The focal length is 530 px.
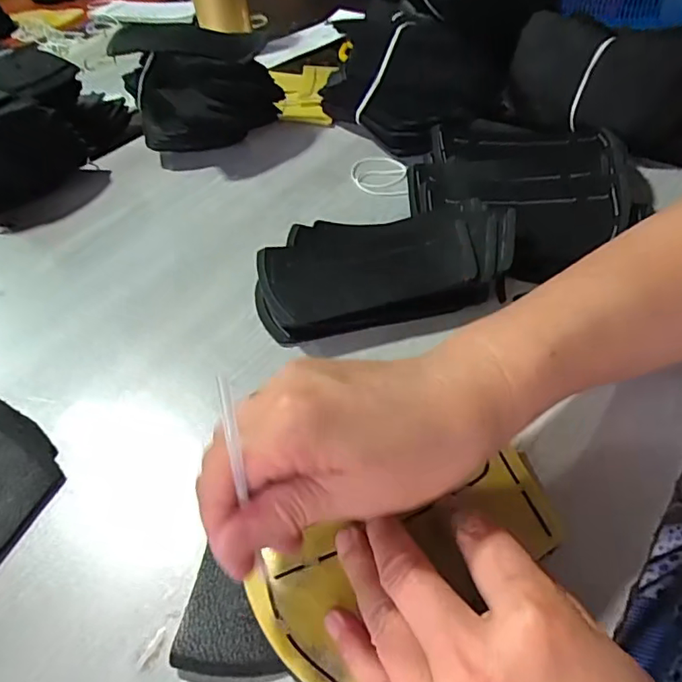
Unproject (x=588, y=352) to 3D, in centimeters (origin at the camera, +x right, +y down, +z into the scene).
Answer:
(10.8, 0.5, 23.2)

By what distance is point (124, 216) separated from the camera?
468mm

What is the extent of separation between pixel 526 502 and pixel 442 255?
167 millimetres

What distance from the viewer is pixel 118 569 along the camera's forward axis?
0.840 ft

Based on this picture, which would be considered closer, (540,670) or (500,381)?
(540,670)

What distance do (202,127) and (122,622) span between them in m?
0.422

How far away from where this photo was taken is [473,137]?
17.86 inches

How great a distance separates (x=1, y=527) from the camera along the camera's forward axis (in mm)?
270

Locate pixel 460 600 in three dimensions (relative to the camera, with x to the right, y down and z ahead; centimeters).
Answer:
(4.3, 9.4, 19.3)

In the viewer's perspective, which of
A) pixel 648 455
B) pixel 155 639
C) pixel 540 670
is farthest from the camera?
pixel 648 455

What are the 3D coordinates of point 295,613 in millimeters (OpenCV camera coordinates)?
(-20, 118, 230)

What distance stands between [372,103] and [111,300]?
0.297m

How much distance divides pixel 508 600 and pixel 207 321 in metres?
0.264

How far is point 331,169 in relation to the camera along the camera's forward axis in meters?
0.509

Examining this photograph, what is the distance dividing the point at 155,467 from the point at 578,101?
1.466 feet

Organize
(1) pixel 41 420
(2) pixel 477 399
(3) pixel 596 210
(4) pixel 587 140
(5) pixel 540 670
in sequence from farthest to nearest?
(4) pixel 587 140, (3) pixel 596 210, (1) pixel 41 420, (2) pixel 477 399, (5) pixel 540 670

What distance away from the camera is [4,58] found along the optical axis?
507 millimetres

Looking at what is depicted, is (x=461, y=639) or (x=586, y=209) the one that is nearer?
(x=461, y=639)

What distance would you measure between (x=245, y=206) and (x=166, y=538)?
0.297m

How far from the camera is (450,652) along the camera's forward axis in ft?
0.574

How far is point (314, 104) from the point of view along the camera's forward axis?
23.09 inches

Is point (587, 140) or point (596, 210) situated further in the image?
point (587, 140)

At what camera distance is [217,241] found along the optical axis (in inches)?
17.00
